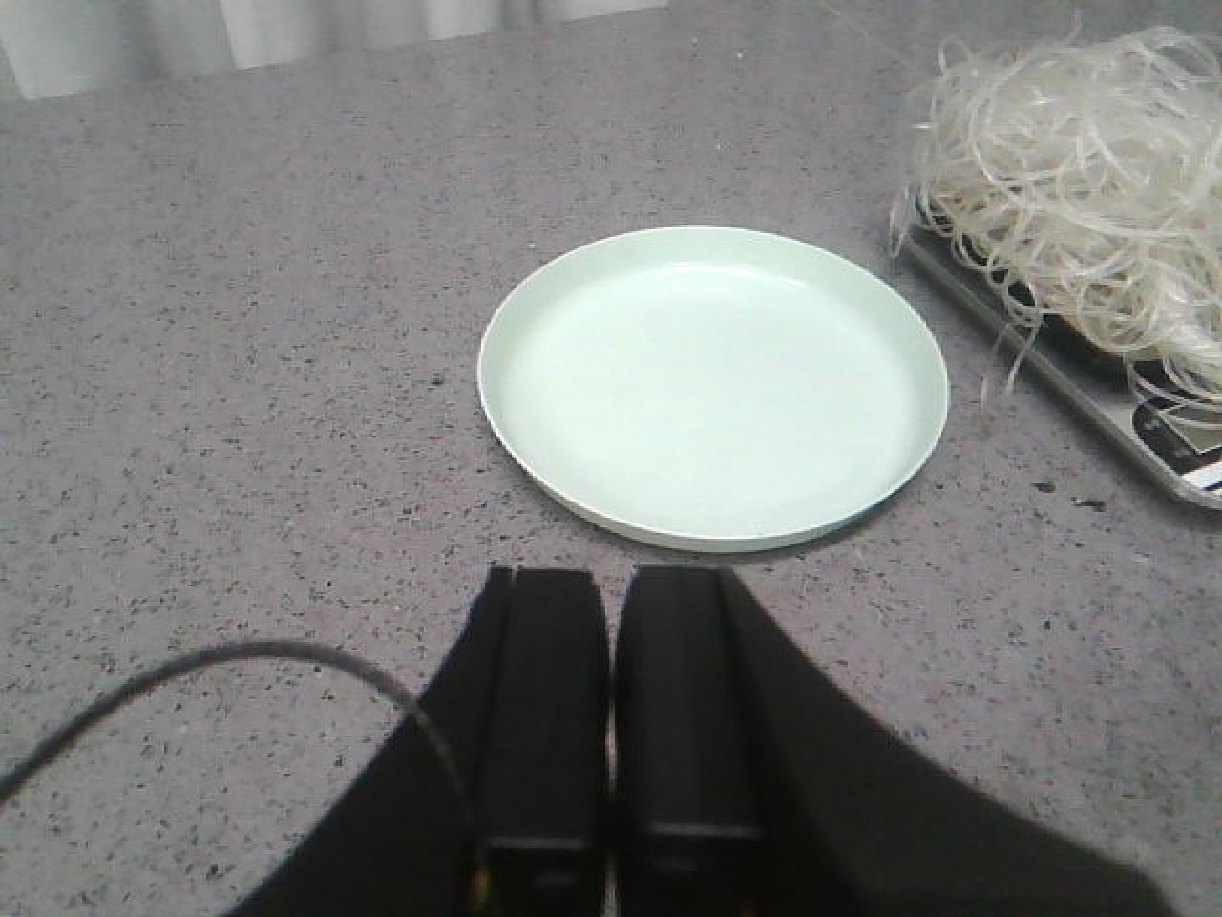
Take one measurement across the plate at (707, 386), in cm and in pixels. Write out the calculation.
Real size ≈ 18.3 cm
Edges: (480, 389), (948, 389)
Size in the image = 948 - 480 = 468 px
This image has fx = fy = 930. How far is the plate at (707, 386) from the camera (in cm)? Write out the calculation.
Distance from the camera = focal length · real size / size in the image = 930 · 18.3 / 468 = 36.4 cm
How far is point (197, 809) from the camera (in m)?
0.267
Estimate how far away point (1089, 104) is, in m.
0.365
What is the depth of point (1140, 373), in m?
0.354
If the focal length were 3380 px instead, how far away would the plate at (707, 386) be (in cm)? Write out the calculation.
Distance from the camera = focal length · real size / size in the image = 3380 · 18.3 / 468 = 132.2 cm
